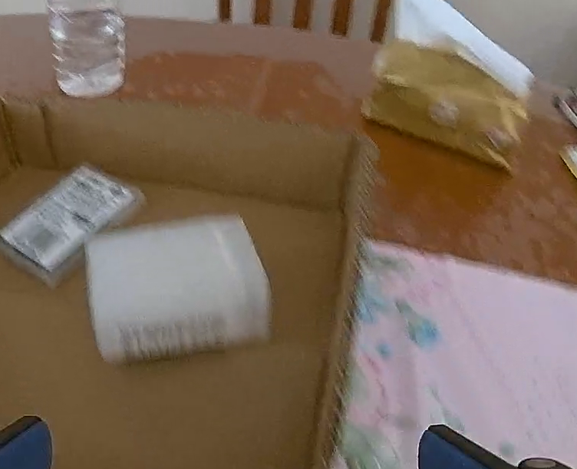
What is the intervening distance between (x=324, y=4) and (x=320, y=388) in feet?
3.387

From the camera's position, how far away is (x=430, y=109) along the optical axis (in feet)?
1.455

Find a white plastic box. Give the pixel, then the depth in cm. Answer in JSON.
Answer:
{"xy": [180, 297], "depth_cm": 26.3}

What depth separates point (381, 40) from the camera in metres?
1.149

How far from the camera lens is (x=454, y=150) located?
0.458 m

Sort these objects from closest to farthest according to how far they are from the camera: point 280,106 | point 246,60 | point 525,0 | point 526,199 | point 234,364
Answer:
point 234,364 → point 526,199 → point 280,106 → point 246,60 → point 525,0

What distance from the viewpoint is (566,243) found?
0.400m

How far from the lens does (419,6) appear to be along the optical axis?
0.414 meters

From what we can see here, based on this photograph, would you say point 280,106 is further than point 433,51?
Yes

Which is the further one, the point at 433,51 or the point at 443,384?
the point at 433,51

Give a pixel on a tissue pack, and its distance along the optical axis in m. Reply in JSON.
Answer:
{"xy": [449, 105], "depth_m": 0.434}

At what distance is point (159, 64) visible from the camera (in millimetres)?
521

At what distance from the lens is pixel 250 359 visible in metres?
0.284

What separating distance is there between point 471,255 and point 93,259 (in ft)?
0.810

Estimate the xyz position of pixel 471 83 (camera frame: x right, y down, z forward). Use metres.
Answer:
(0.147, -0.122, 0.430)

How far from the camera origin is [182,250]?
10.93 inches

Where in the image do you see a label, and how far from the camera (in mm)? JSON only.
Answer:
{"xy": [67, 224], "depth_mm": 328}

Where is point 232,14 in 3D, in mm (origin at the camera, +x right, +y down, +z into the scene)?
(-114, -478, 1174)

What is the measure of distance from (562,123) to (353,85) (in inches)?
8.49

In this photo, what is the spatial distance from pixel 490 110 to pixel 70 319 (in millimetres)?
338

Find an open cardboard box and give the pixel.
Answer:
(341, 305)
